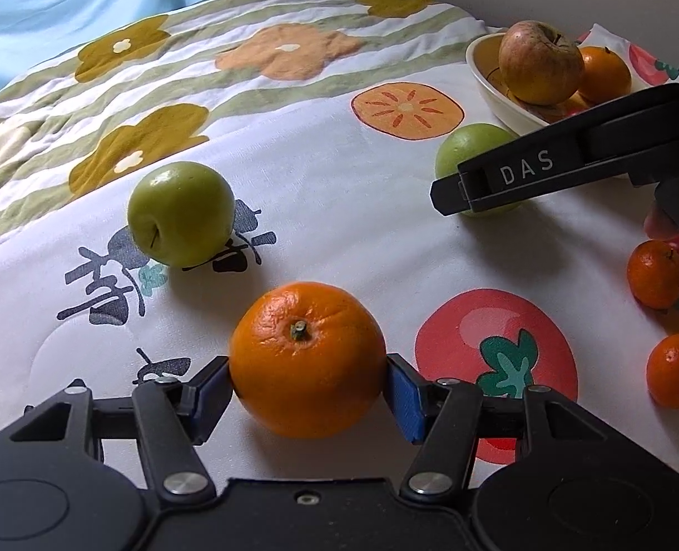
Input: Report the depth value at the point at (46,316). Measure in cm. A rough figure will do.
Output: 19 cm
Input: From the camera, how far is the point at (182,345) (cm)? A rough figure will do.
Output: 18 cm
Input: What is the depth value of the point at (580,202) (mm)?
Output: 236 mm
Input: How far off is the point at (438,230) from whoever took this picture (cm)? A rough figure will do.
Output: 22 cm
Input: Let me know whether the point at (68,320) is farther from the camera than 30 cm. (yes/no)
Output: no
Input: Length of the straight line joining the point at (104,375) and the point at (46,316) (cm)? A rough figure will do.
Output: 6 cm
